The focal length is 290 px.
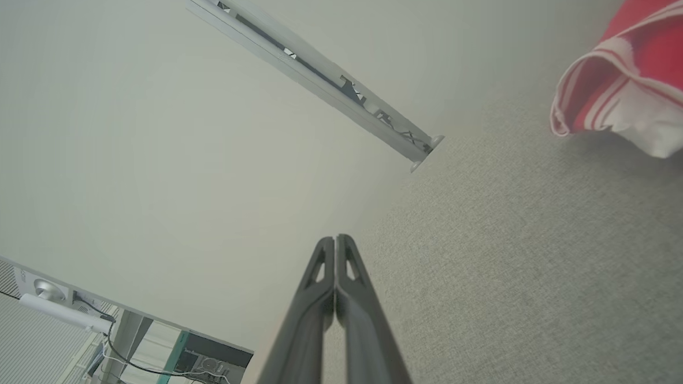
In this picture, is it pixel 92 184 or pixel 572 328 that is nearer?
pixel 572 328

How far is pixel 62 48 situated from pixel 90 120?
0.13m

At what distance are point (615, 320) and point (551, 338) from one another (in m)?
0.03

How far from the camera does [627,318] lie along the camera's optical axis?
14.0 cm

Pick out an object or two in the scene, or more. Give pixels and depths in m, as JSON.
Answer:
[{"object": "garment", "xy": [639, 75], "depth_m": 0.143}]

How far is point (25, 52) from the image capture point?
0.46 metres

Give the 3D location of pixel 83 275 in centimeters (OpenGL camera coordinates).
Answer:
(-74.2, -24.1, -77.0)

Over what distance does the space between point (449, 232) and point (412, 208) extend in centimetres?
10.3

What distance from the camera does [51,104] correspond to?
1.677 feet

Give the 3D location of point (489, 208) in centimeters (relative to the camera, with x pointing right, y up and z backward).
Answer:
(13.3, -1.5, -26.2)

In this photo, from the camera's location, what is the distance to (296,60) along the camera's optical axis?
445 millimetres

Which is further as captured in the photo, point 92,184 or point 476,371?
point 92,184

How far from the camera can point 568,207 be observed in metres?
0.20

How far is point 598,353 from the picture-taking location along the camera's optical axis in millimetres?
142

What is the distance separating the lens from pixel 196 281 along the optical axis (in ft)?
2.78

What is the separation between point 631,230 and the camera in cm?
15.8

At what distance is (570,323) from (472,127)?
273 millimetres

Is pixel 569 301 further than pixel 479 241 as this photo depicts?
No
